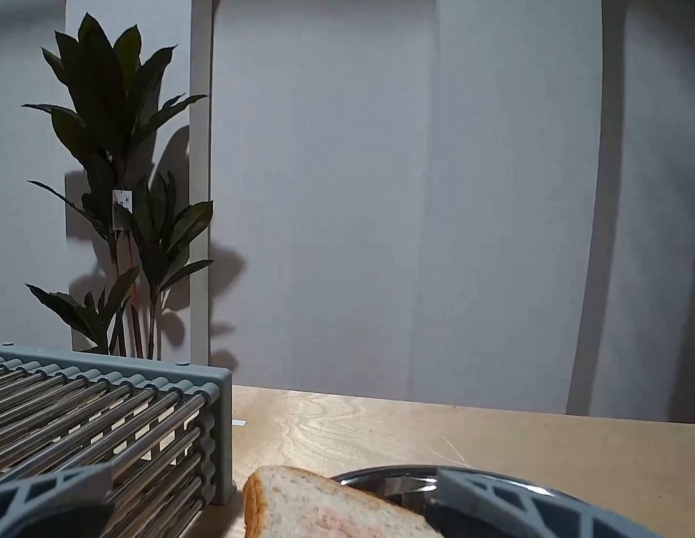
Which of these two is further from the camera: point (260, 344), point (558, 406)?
point (260, 344)
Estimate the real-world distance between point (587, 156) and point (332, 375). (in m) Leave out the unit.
1.13
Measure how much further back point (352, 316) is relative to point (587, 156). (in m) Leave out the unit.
0.28
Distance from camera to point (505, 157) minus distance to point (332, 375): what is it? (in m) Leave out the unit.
-0.28
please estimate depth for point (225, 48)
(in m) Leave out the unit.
1.80
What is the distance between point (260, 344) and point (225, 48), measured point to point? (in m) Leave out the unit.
1.11
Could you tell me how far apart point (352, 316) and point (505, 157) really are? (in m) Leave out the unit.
0.74
